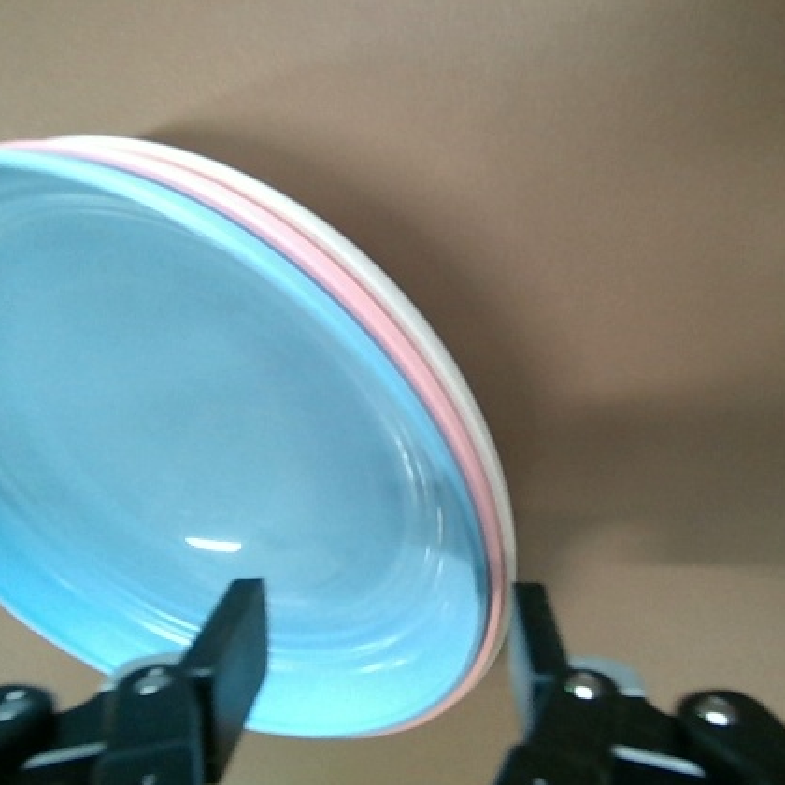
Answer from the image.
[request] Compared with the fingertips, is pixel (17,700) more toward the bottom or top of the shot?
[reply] Bottom
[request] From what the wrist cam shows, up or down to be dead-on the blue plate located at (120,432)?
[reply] Up
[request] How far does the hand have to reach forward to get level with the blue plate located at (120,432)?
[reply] ~49 millimeters
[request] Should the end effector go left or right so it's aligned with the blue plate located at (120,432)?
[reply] Left
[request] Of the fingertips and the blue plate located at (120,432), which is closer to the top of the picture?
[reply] The blue plate located at (120,432)
